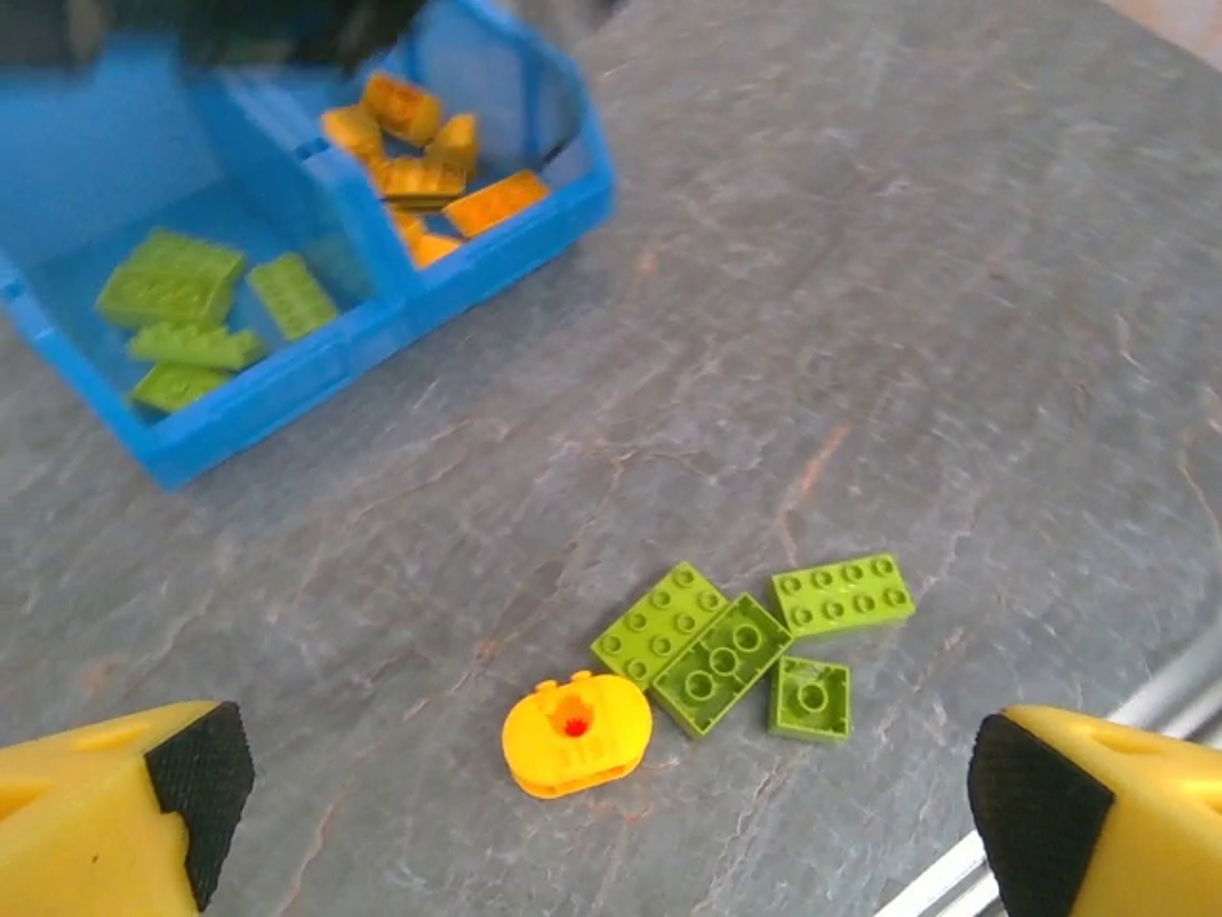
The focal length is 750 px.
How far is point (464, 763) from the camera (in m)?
0.335
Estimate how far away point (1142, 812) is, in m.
0.066
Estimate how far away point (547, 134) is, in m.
0.475
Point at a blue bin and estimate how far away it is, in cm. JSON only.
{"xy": [121, 153], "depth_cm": 47.0}
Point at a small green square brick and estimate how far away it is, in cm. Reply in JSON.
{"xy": [808, 707], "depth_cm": 33.2}
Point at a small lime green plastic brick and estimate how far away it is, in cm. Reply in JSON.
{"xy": [680, 606], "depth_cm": 35.6}
